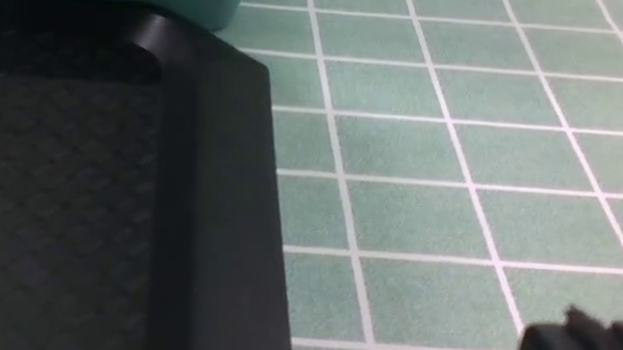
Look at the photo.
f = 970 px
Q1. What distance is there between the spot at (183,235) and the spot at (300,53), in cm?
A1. About 14.9 cm

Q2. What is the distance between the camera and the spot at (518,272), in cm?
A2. About 32.1 cm

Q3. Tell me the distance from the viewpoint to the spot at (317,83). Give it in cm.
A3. About 39.3 cm

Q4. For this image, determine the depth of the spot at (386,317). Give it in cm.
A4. About 29.8 cm

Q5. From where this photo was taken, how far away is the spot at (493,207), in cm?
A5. About 34.5 cm

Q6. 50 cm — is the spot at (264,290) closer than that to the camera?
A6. Yes

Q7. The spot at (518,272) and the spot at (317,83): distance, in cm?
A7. About 11.8 cm

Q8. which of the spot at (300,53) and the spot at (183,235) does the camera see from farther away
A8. The spot at (300,53)

